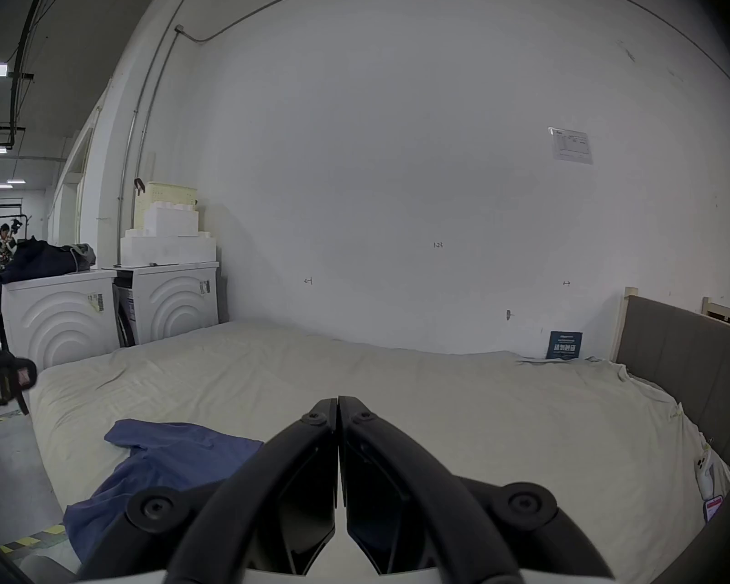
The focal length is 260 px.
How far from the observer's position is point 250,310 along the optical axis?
4.827ft

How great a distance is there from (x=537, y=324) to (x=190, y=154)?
2509 mm

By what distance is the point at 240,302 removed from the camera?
149.7 cm

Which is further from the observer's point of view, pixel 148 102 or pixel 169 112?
pixel 169 112

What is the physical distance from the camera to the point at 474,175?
3.281 feet

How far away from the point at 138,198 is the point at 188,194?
33.9 centimetres

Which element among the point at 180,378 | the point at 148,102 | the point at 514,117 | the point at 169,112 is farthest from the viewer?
the point at 169,112

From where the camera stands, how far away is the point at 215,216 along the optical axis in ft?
4.908

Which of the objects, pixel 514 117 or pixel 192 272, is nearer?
pixel 514 117

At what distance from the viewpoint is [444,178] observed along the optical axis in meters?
1.044

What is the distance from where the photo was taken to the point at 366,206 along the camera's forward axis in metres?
1.170

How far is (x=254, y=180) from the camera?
1.355 metres

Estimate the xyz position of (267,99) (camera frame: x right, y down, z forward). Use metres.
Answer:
(-0.589, -1.213, 1.252)

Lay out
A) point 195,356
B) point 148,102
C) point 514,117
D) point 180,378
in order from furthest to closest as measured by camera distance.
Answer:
point 148,102 → point 514,117 → point 195,356 → point 180,378

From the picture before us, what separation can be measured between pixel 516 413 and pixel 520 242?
71.8cm

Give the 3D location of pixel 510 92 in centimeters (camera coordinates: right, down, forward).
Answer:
(71.5, -93.0, 86.8)

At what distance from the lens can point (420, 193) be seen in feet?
3.565

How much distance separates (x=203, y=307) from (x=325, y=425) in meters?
1.518

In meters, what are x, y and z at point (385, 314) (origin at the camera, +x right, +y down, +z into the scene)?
(0.097, 0.105, 1.204)

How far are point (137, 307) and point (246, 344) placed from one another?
0.573 metres

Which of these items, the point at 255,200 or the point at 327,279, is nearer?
the point at 327,279

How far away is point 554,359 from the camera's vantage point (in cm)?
92.1

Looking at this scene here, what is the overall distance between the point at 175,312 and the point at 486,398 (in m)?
1.417
